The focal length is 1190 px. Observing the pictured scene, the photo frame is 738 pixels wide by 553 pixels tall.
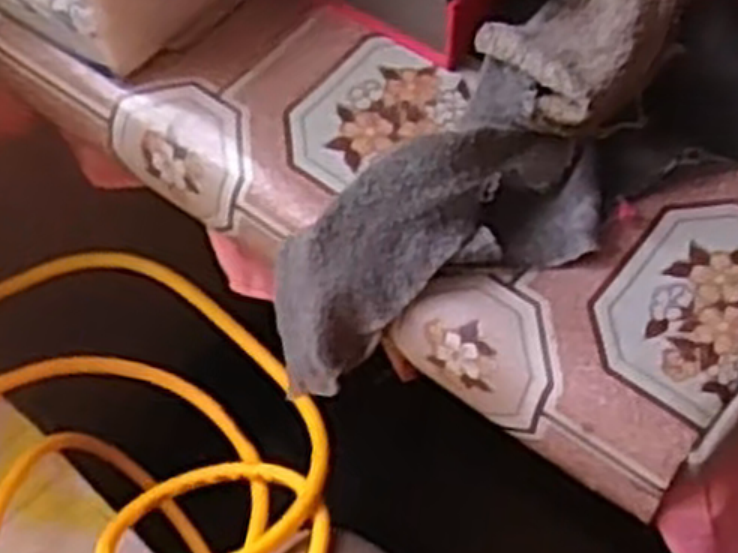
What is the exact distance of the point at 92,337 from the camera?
0.928 metres

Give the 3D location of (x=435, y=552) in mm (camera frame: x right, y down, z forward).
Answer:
(60, 249, 1072)

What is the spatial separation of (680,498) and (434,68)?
0.206m

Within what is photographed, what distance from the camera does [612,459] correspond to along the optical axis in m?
0.419

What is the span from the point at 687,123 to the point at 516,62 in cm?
7.2

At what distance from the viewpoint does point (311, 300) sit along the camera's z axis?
0.464 m

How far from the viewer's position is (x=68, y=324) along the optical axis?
36.43 inches

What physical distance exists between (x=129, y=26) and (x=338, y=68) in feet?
0.287

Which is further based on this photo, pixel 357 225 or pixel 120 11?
pixel 120 11

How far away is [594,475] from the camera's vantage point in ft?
1.418

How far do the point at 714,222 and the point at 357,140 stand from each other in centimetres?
14.8

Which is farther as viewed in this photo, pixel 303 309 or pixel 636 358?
pixel 303 309

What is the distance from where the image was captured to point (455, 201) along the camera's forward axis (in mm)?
441

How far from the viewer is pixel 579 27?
457 mm

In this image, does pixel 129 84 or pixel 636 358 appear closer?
pixel 636 358

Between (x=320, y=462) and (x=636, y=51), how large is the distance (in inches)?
9.11

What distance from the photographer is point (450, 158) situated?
439 mm

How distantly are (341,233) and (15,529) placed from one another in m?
0.241

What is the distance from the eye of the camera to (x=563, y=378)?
425 mm

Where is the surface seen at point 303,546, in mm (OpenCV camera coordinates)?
(-27, 115, 510)

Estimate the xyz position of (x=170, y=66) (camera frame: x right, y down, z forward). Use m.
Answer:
(-0.085, -0.090, 0.515)
